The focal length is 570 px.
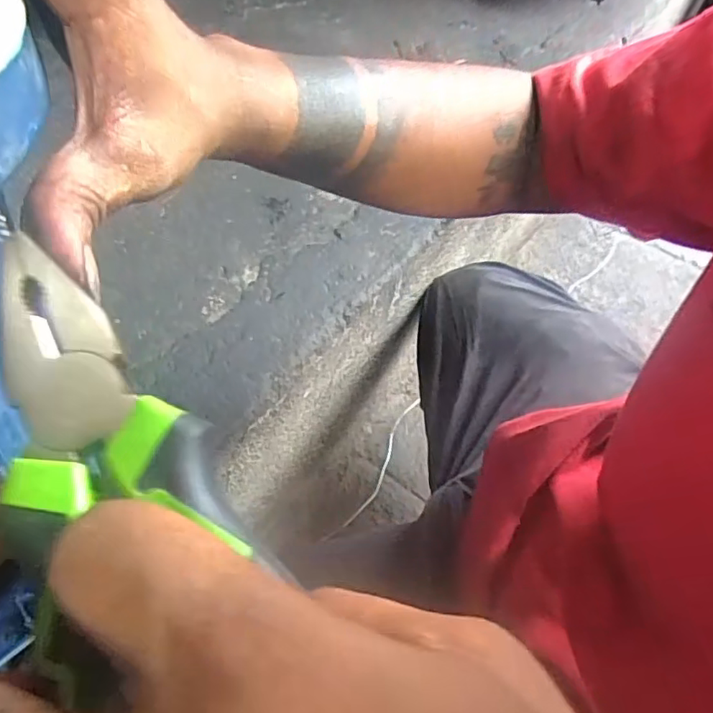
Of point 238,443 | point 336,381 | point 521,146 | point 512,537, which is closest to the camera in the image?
point 521,146

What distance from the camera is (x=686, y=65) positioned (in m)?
0.275

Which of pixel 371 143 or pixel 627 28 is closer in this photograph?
pixel 371 143

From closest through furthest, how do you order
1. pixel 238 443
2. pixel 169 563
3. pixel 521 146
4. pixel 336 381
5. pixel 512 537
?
pixel 169 563, pixel 521 146, pixel 512 537, pixel 238 443, pixel 336 381

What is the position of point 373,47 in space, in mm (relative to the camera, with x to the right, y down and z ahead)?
(21, -452, 819)

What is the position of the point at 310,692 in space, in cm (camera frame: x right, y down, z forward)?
(-0.6, 4.0, 7.1)

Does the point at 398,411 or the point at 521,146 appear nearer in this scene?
the point at 521,146

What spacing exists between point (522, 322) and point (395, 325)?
147 millimetres

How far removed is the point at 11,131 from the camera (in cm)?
13.2

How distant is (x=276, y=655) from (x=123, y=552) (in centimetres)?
3.0

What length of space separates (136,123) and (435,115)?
0.555ft

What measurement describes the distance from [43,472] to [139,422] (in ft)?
0.068

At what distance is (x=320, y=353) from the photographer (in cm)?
52.0

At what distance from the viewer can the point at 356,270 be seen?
0.557 m

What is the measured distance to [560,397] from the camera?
51.2 centimetres

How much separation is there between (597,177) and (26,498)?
0.982 ft

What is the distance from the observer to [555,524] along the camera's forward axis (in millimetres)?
354

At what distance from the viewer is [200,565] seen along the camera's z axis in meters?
0.085

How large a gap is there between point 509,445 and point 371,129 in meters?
0.231

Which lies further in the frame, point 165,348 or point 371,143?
point 165,348

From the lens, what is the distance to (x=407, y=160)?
28.9 cm

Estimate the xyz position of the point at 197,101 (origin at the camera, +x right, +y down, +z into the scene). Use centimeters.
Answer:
(-5.5, -8.7, 18.6)

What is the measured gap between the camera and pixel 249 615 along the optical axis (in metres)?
0.077
